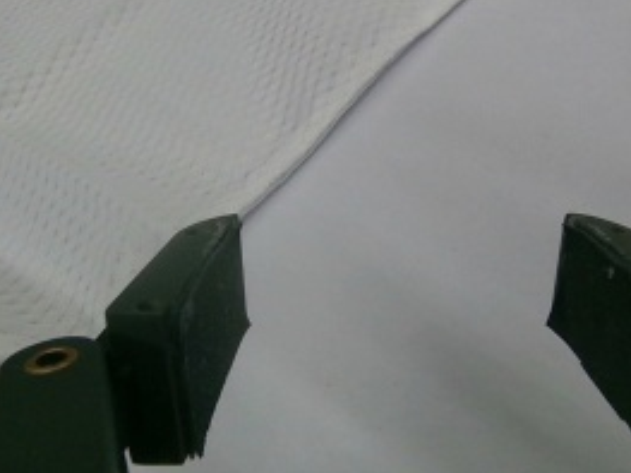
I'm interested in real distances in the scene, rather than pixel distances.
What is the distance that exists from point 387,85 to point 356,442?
0.427 feet

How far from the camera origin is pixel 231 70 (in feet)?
0.720

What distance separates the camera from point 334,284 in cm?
15.6

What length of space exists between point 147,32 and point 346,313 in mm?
173

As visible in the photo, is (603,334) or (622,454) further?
(622,454)

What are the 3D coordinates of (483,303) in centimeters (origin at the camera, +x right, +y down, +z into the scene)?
(4.7, 1.9, 14.2)

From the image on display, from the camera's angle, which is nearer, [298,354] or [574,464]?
[574,464]

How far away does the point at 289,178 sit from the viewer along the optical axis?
18.3 centimetres

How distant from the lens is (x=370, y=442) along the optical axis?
130mm

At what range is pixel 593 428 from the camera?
118mm

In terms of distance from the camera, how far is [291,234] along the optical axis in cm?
16.9

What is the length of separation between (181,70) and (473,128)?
0.126 meters

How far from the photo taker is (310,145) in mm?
188

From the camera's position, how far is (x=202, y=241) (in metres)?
0.093

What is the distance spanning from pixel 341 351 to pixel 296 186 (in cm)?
6.2

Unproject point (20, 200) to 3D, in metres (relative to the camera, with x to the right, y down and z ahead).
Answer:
(-0.109, -0.013, 0.206)

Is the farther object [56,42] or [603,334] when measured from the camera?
[56,42]
